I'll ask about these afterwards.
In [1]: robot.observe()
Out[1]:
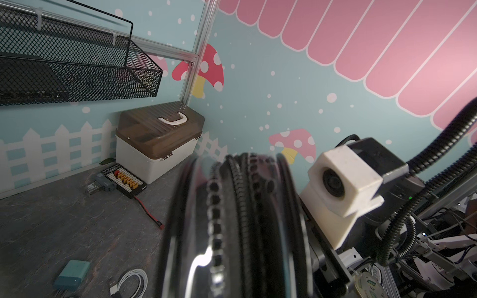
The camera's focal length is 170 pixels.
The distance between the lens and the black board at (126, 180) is 23.4 inches.
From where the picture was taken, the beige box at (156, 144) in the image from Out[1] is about 22.4 inches away.
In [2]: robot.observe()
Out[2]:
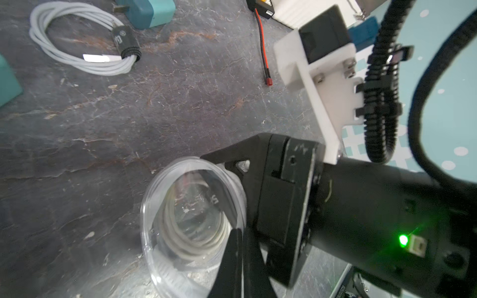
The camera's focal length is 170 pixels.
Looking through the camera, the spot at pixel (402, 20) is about 3.5 inches away.
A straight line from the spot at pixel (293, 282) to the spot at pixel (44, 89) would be 7.9 inches long.
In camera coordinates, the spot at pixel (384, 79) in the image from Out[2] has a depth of 3.8 inches.
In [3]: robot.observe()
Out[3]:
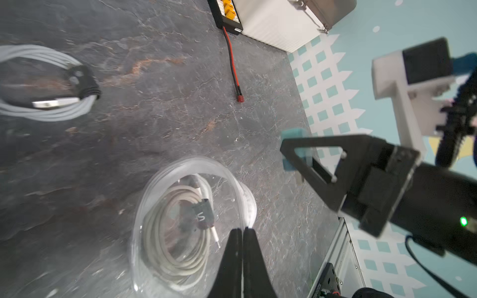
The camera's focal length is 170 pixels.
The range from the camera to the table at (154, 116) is 7.8 inches.
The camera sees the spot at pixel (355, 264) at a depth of 21.3 inches.
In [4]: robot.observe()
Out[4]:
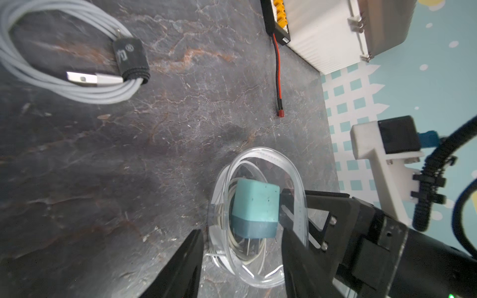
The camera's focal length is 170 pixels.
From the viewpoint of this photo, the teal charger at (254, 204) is 5.8 inches away.
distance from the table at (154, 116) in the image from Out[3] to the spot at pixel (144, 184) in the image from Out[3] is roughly 3.0 inches
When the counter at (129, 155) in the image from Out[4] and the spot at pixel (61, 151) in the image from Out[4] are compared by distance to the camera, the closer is the spot at pixel (61, 151) in the image from Out[4].
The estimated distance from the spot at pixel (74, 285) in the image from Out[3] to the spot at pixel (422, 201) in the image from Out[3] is 10.5 inches.
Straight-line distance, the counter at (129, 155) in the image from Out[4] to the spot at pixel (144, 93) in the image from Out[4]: 1.8 inches.
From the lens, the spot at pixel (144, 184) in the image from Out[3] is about 6.8 inches away.
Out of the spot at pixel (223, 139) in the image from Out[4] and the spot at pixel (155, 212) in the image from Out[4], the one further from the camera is the spot at pixel (223, 139) in the image from Out[4].
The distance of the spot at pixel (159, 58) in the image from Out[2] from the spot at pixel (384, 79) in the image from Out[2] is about 8.0 inches.
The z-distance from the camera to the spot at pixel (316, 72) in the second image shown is 4.3 inches.
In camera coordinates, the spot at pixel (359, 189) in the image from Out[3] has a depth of 5.4 inches.
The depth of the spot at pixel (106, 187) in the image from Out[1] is 21.6 inches.
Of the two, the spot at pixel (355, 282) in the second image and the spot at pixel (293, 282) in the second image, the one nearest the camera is the spot at pixel (293, 282) in the second image.
